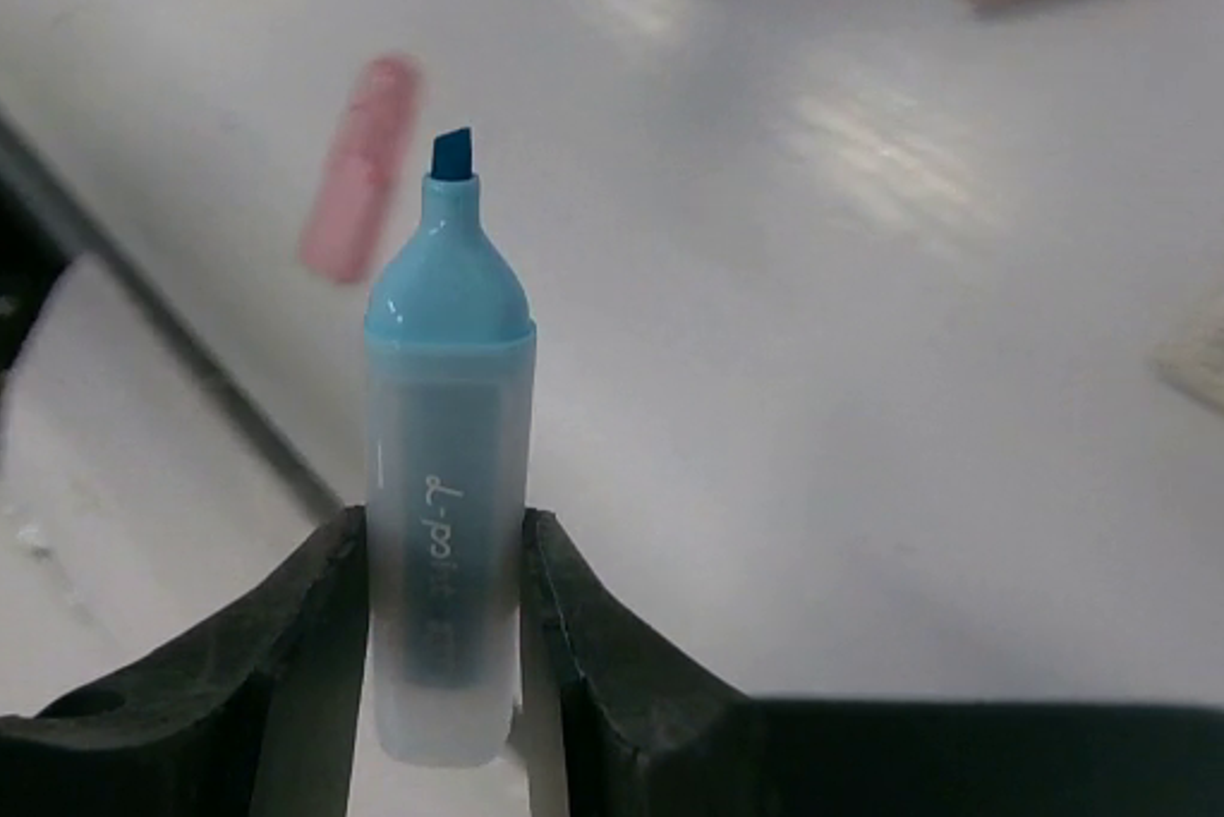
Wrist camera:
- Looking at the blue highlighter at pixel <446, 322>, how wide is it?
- 23 millimetres
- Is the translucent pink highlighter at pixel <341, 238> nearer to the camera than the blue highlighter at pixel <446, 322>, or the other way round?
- the blue highlighter
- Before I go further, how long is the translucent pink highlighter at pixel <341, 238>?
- 87 millimetres
